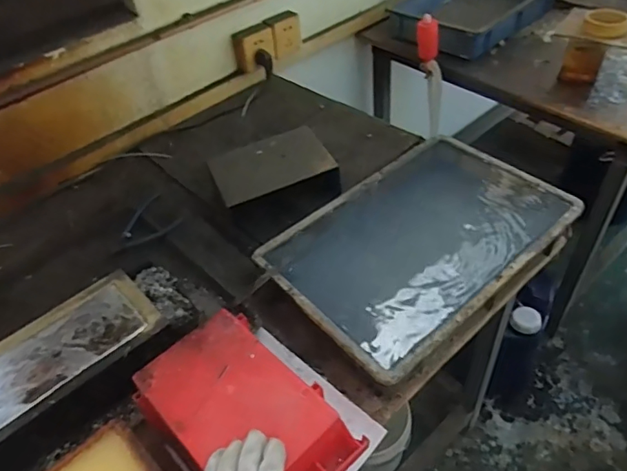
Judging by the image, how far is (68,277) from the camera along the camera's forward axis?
34.31 inches

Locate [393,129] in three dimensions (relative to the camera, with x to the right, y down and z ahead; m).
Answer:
(0.174, -0.229, 1.098)

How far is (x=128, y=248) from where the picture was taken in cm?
90.0

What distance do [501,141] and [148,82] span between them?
1824 millimetres

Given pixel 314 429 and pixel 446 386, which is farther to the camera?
pixel 446 386

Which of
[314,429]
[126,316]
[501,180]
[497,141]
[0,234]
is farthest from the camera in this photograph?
[497,141]

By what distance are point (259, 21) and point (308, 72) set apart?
219 mm

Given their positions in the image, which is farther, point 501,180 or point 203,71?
point 203,71

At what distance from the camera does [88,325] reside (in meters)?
0.690

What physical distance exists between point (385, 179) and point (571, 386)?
3.477 ft

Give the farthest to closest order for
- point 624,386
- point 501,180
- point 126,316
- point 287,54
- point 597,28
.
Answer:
1. point 624,386
2. point 287,54
3. point 597,28
4. point 501,180
5. point 126,316

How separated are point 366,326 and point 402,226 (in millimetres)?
207

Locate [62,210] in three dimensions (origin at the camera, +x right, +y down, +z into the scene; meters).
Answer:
(-0.498, -0.048, 1.013)

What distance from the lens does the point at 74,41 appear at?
1.012 m

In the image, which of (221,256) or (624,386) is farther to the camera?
(624,386)

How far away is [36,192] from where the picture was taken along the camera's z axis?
3.465 ft

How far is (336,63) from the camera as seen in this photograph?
149.2 cm

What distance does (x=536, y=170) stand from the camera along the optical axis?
2330mm

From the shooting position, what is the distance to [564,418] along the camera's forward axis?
145.0cm

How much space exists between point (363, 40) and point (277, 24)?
343 mm

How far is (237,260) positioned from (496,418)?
0.993 meters

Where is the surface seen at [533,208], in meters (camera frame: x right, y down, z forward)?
(0.353, -0.043, 0.807)

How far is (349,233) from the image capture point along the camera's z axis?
81.3 cm
